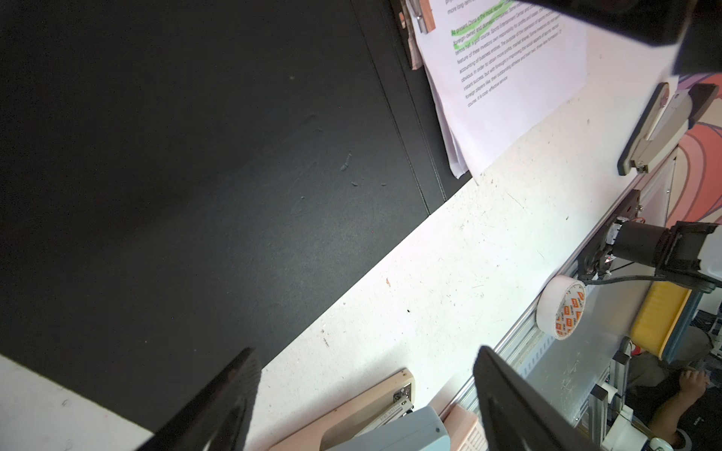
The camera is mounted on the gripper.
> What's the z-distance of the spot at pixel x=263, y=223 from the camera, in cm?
15.7 cm or so.
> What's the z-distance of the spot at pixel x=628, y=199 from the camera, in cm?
45.4 cm or so.
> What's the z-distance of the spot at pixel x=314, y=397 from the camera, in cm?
21.2 cm or so.
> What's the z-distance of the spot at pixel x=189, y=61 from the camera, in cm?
12.2 cm or so.
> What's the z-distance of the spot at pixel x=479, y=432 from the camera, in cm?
29.9 cm or so.
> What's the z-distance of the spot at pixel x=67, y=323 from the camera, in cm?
12.2 cm or so.
